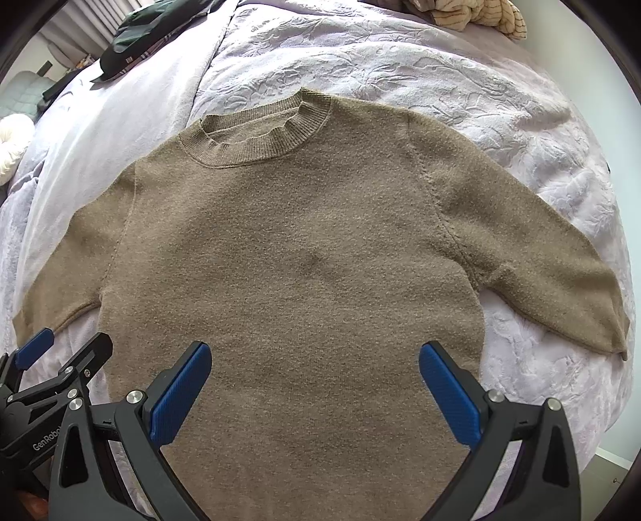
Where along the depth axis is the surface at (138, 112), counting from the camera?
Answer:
246 mm
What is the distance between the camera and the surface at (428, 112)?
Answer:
198 mm
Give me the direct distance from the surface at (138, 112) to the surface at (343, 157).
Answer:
338 mm
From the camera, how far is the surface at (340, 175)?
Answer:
199 mm
